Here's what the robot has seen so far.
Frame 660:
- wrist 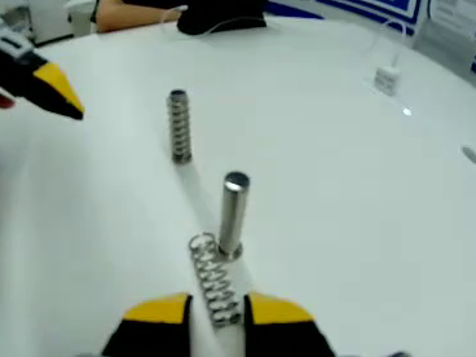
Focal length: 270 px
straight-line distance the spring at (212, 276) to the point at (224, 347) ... 40 mm
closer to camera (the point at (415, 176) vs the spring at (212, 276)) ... the spring at (212, 276)
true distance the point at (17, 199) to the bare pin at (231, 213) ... 171 mm
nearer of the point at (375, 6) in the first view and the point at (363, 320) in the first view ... the point at (363, 320) in the first view
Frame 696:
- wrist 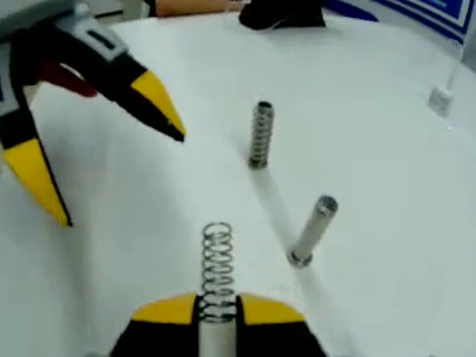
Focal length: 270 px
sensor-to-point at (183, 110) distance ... 280 mm
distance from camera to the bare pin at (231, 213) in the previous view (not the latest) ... 124 mm
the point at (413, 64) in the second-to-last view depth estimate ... 567 mm
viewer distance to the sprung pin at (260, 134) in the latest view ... 200 mm
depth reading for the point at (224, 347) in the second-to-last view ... 114 mm
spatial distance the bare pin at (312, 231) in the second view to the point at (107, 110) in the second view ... 252 mm
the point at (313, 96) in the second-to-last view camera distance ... 317 mm
